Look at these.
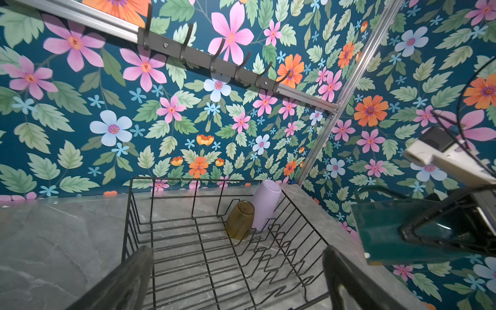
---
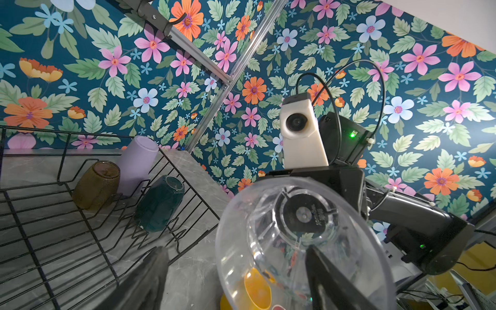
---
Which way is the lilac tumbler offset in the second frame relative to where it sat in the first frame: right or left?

Left.

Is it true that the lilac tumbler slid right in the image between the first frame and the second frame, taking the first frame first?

No.

